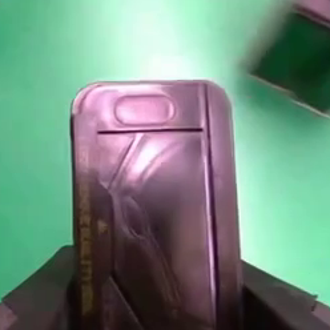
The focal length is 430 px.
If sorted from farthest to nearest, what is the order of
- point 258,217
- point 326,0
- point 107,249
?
point 258,217 > point 326,0 > point 107,249

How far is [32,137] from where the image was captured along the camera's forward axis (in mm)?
270

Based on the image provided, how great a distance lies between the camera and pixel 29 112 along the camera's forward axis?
0.896ft

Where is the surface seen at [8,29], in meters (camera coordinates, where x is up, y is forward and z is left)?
(0.090, 0.281, 0.105)

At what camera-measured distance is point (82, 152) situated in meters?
0.08

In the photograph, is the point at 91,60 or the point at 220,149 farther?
the point at 91,60

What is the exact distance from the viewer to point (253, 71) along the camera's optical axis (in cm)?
28.2

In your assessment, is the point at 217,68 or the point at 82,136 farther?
the point at 217,68

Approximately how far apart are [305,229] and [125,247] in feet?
0.71

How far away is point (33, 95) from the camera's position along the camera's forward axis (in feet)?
0.90

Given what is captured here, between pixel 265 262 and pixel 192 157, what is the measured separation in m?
0.20

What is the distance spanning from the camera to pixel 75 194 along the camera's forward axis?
82mm

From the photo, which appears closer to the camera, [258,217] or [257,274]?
[257,274]

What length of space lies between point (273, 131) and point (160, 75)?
3.12 inches

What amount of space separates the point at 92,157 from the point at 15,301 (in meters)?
0.03

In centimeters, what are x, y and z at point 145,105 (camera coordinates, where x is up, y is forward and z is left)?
(1.2, 8.6, 0.4)

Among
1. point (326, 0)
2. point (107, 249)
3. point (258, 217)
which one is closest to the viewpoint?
point (107, 249)

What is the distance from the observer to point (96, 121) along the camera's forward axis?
8.5 cm

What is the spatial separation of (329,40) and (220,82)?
81 mm

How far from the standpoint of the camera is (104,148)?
0.08 m

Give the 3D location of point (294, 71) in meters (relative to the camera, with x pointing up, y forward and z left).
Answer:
(0.052, 0.257, -0.071)

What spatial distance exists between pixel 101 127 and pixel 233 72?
0.22 metres

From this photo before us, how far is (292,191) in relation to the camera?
10.92 inches
